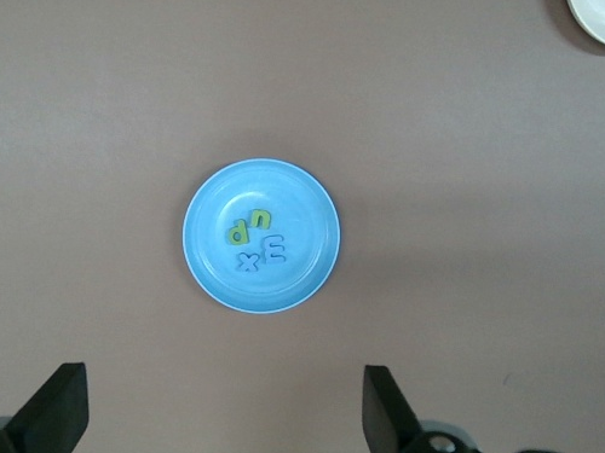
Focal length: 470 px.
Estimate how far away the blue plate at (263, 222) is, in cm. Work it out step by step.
Physical span ≈ 20.0 cm
Edges: (183, 235), (339, 235)
Span in pixels = 339 − 183 = 156 px
Distance from the camera = focal length × physical span ÷ span in pixels = 470 × 20.0 ÷ 156 = 60.3 cm
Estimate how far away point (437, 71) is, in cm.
60.6
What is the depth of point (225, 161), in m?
0.61
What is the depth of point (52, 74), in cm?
58.6
